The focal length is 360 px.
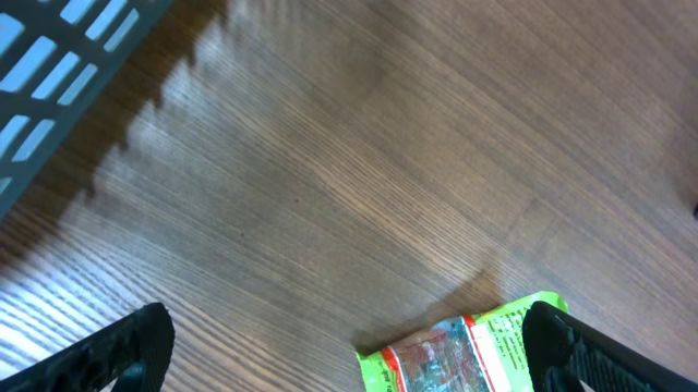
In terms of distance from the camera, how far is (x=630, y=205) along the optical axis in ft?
1.05

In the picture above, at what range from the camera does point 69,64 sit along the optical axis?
16.6 cm

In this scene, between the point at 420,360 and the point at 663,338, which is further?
the point at 663,338

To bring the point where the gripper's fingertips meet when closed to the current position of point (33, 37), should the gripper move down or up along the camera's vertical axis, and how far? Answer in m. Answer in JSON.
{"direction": "up", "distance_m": 0.095}

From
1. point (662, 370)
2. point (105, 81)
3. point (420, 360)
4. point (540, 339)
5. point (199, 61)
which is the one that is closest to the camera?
point (662, 370)

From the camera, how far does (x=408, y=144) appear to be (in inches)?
10.85

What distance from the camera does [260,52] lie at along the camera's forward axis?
0.25m

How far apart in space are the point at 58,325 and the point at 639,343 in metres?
0.48

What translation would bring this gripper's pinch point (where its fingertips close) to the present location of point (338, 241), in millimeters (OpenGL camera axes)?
(-8, 0, -173)

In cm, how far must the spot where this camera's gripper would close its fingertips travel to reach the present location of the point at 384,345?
20.5

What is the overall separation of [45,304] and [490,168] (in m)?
0.34

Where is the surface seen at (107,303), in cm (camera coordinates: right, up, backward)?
(-16.6, -7.3, -24.0)

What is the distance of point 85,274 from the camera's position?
0.24 metres

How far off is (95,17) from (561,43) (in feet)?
1.08

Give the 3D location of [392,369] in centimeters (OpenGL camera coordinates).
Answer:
(3.1, -12.7, -25.9)

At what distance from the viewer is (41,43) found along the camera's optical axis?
0.14m

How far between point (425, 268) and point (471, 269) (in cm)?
4.1

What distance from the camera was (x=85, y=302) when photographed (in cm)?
23.7

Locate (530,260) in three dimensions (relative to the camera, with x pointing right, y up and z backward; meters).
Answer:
(0.155, -0.055, -0.303)

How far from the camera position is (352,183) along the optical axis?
0.881ft

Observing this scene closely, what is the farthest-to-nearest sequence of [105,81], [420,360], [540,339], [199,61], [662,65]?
[662,65] > [420,360] > [199,61] > [105,81] > [540,339]

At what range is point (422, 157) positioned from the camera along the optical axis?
27.8 cm

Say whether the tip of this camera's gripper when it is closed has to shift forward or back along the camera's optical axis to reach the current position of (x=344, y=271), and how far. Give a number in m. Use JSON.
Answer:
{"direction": "forward", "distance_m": 0.175}

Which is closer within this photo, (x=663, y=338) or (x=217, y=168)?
(x=217, y=168)

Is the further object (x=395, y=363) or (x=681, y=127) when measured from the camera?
(x=681, y=127)

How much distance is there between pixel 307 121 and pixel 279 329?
0.16 m

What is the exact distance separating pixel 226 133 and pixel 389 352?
20.1 centimetres
